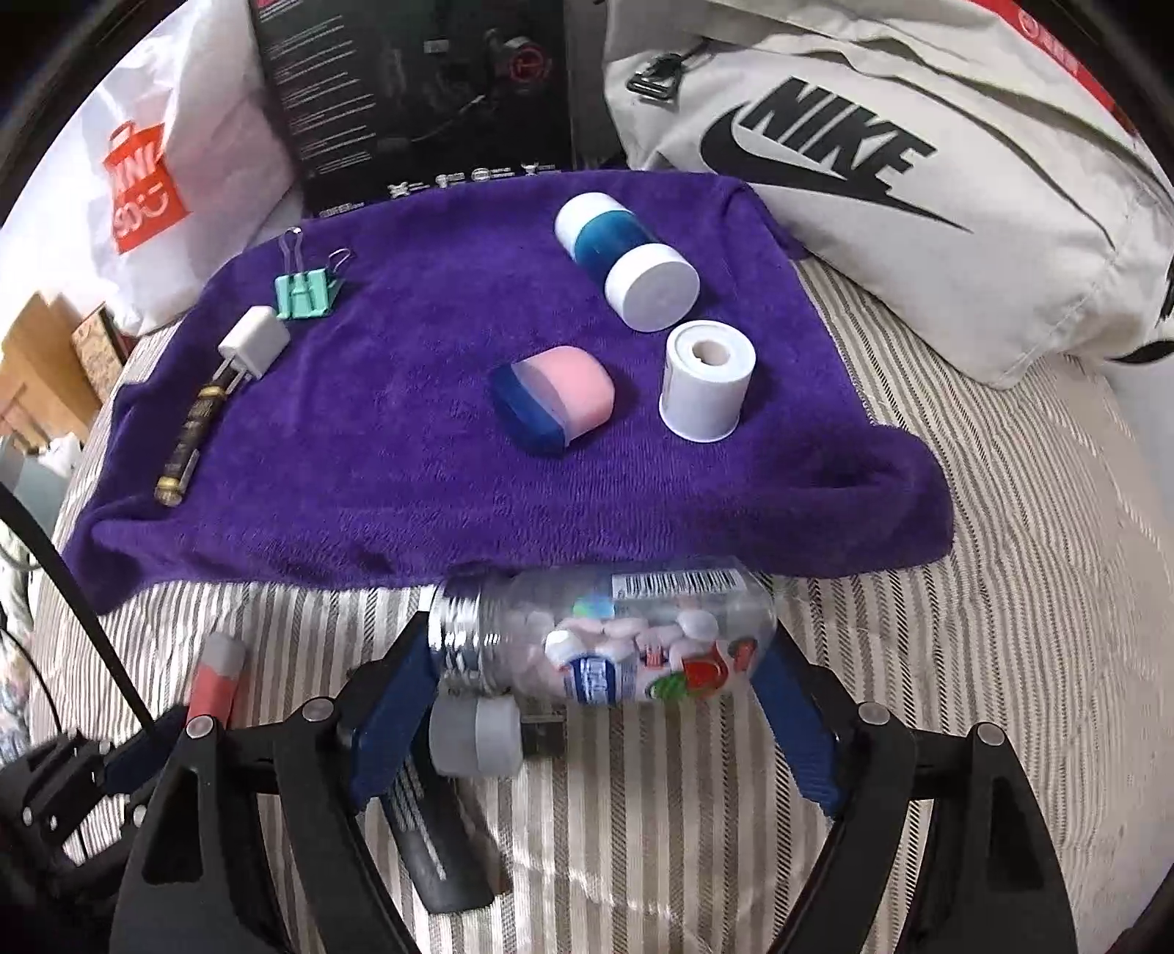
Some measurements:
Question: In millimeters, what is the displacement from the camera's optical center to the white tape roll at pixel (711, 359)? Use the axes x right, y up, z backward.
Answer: [37, 46, -138]

